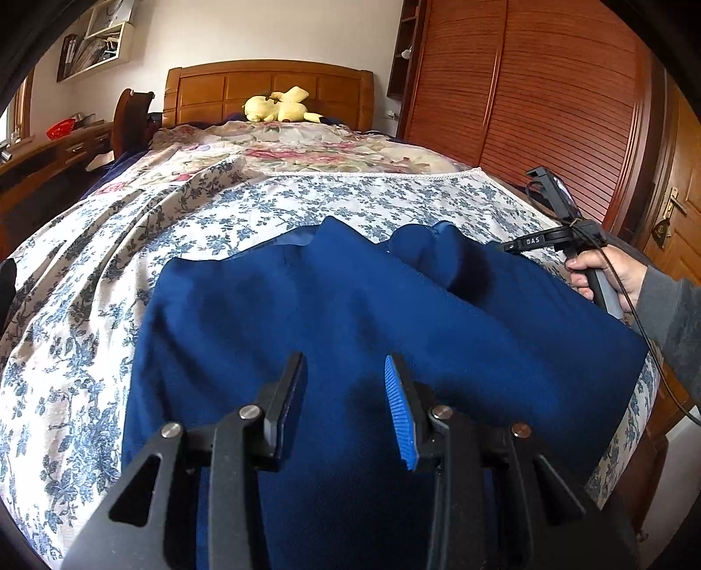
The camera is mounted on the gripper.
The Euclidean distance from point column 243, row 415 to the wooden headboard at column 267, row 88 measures 1914 mm.
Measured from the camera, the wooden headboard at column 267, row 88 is 1327 mm away.
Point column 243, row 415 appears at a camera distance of 72 mm.
